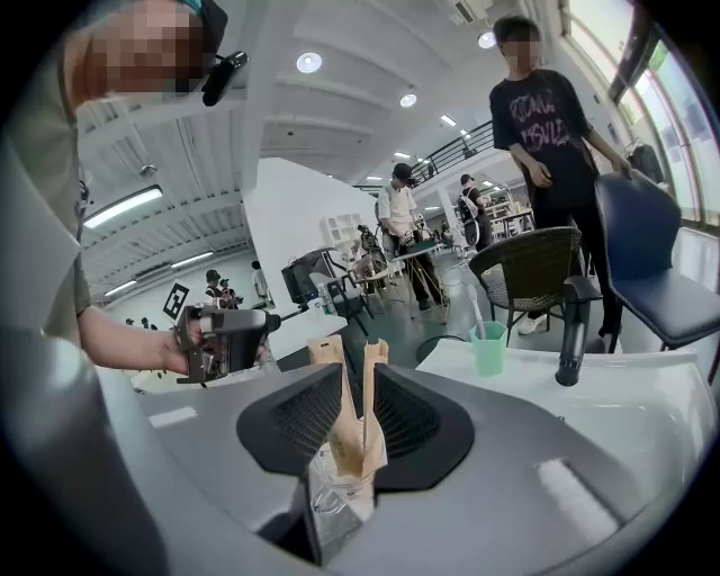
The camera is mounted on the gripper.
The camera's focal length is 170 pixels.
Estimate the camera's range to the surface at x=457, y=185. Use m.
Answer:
4.459
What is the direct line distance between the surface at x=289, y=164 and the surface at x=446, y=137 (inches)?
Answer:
194.3
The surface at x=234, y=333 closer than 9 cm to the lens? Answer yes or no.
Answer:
no
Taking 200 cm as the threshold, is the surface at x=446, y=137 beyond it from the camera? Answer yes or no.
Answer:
yes
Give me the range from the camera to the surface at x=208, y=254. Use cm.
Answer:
341.3
